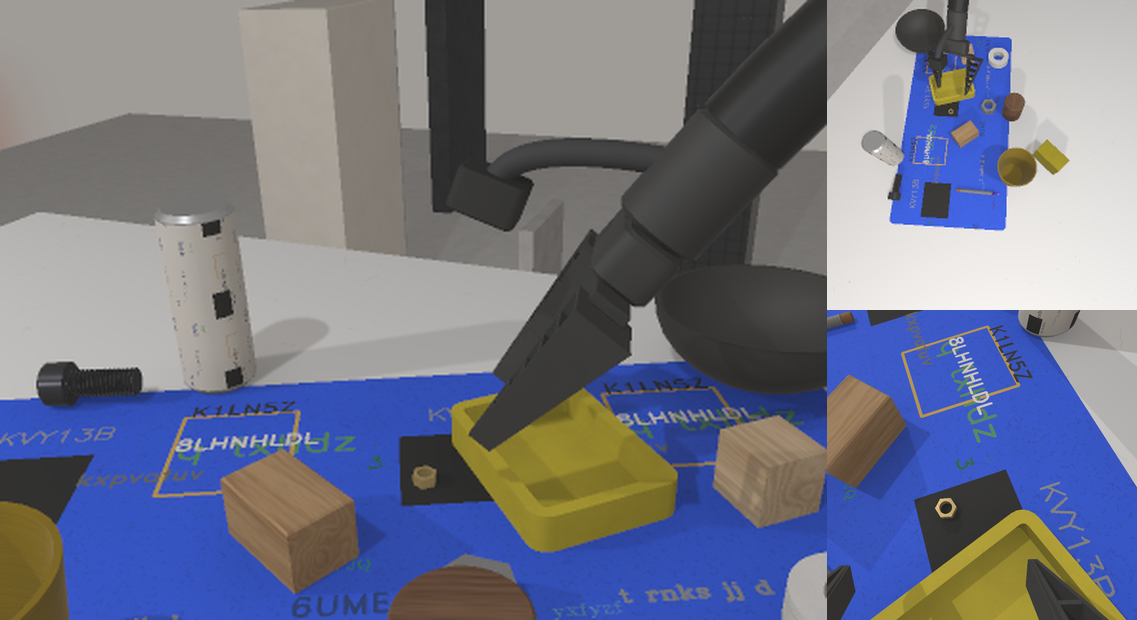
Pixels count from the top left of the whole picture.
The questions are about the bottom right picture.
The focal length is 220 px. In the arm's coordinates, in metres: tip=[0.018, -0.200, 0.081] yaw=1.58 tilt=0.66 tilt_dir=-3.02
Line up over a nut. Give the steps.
Nut: at (943, 502)
Going straight down, the gripper lands at: (949, 571)
Gap right in the picture ~ -0.007 m
Gap up in the picture ~ 0.043 m
Picture right, in the arm's axes = (cos(yaw), sin(yaw)) = (cos(1.58), sin(1.58)) = (-0.009, 1.000)
Picture up, in the arm's axes = (-sin(yaw), cos(yaw)) = (-1.000, -0.009)
Move = gap right * picture right + gap up * picture up = -0.007 * (-0.009, 1.000) + 0.043 * (-1.000, -0.009) = (-0.043, -0.007) m
Goal = tip + move = (0.018, -0.200) + (-0.043, -0.007) = (-0.025, -0.207) m
Distance to move = sqrt((-0.043)**2 + (-0.007)**2) = 0.044 m
Already lined up (within 0.02 m)? 0.044 >= 0.02, so no
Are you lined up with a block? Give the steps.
Block: at (849, 430)
Going straight down, the gripper lands at: (949, 571)
Gap right in the picture ~ -0.062 m
Gap up in the picture ~ 0.086 m
Picture right, in the arm's axes = (cos(yaw), sin(yaw)) = (cos(1.58), sin(1.58)) = (-0.009, 1.000)
Picture up, in the arm's axes = (-sin(yaw), cos(yaw)) = (-1.000, -0.009)
Move = gap right * picture right + gap up * picture up = -0.062 * (-0.009, 1.000) + 0.086 * (-1.000, -0.009) = (-0.085, -0.063) m
Goal = tip + move = (0.018, -0.200) + (-0.085, -0.063) = (-0.067, -0.263) m
Distance to move = sqrt((-0.085)**2 + (-0.063)**2) = 0.106 m
Lined up (within 0.02 m)? 0.106 >= 0.02, so no
